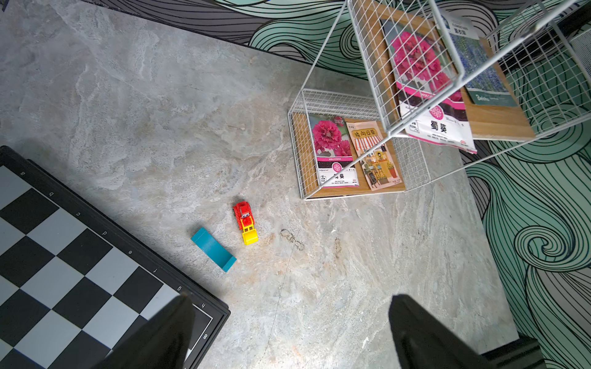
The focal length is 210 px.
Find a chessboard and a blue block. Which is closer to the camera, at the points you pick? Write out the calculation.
Chessboard: pixel (87, 283), depth ~ 25.7 cm
Blue block: pixel (214, 250), depth ~ 34.6 cm
Comparison: 25.7 < 34.6
Answer: chessboard
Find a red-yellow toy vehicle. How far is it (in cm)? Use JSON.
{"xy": [243, 213], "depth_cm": 36.0}
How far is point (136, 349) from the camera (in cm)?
6.4
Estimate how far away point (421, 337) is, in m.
0.073
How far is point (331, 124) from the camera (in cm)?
52.2
